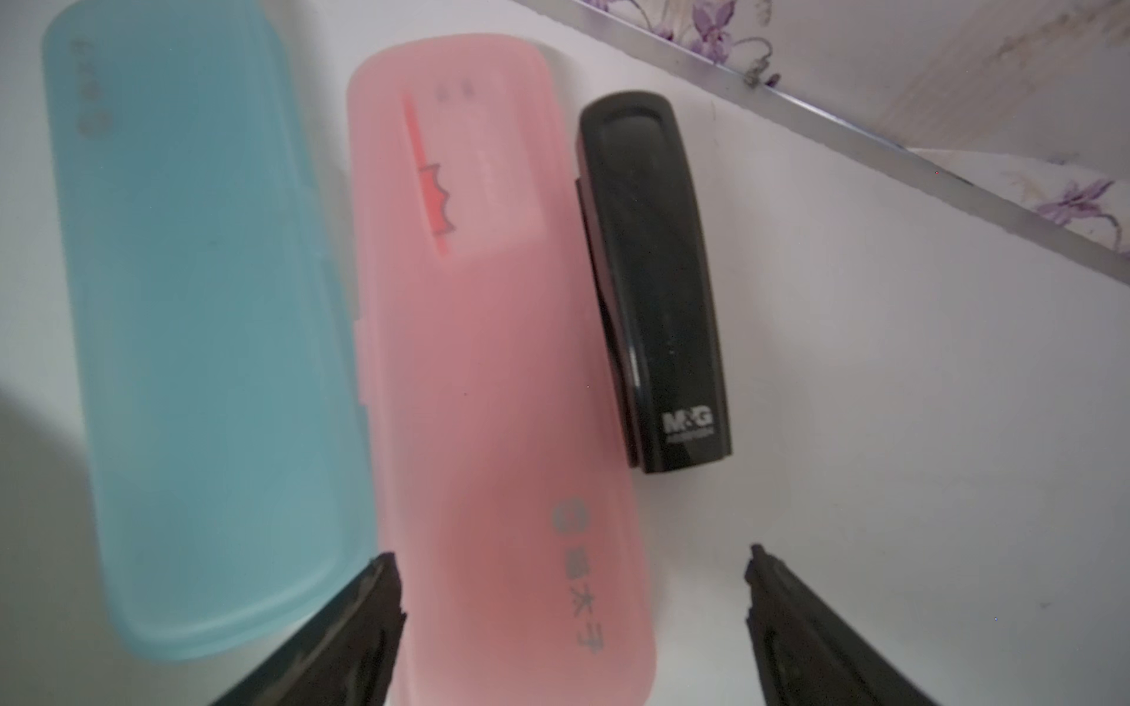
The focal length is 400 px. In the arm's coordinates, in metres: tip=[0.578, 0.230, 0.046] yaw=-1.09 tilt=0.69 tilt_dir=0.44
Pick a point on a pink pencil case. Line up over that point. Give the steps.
Pink pencil case: pixel (490, 366)
Going straight down, the gripper lands at: (579, 555)
Offset right in the picture ≈ -0.028 m
Offset up in the picture ≈ 0.052 m
Picture right, in the arm's axes = (cos(yaw), sin(yaw)) = (cos(-1.09), sin(-1.09)) = (0.462, -0.887)
Picture up, in the arm's axes = (-sin(yaw), cos(yaw)) = (0.887, 0.462)
Move = offset right * picture right + offset up * picture up = -0.028 * (0.462, -0.887) + 0.052 * (0.887, 0.462) = (0.033, 0.049) m
New position = tip + move = (0.578, 0.230) + (0.033, 0.049) = (0.611, 0.279) m
Distance to move = sqrt(0.033^2 + 0.049^2) = 0.059 m
Lined up already (within 0.02 m)? 0.059 >= 0.02, so no
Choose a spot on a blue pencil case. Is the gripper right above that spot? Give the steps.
Blue pencil case: pixel (201, 306)
Going straight down, the gripper lands at: (579, 555)
Offset right in the picture ≈ -0.123 m
Offset up in the picture ≈ 0.070 m
Picture right, in the arm's axes = (cos(yaw), sin(yaw)) = (cos(-1.09), sin(-1.09)) = (0.462, -0.887)
Picture up, in the arm's axes = (-sin(yaw), cos(yaw)) = (0.887, 0.462)
Move = offset right * picture right + offset up * picture up = -0.123 * (0.462, -0.887) + 0.070 * (0.887, 0.462) = (0.005, 0.141) m
New position = tip + move = (0.578, 0.230) + (0.005, 0.141) = (0.583, 0.371) m
Distance to move = sqrt(0.005^2 + 0.141^2) = 0.141 m
Lined up (within 0.02 m)? 0.141 >= 0.02, so no
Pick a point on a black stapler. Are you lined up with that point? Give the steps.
Black stapler: pixel (655, 274)
Going straight down, the gripper lands at: (579, 555)
Offset right in the picture ≈ 0.021 m
Offset up in the picture ≈ 0.074 m
Picture right, in the arm's axes = (cos(yaw), sin(yaw)) = (cos(-1.09), sin(-1.09)) = (0.462, -0.887)
Picture up, in the arm's axes = (-sin(yaw), cos(yaw)) = (0.887, 0.462)
Move = offset right * picture right + offset up * picture up = 0.021 * (0.462, -0.887) + 0.074 * (0.887, 0.462) = (0.075, 0.016) m
New position = tip + move = (0.578, 0.230) + (0.075, 0.016) = (0.653, 0.246) m
Distance to move = sqrt(0.075^2 + 0.016^2) = 0.077 m
Lined up (within 0.02 m)? 0.077 >= 0.02, so no
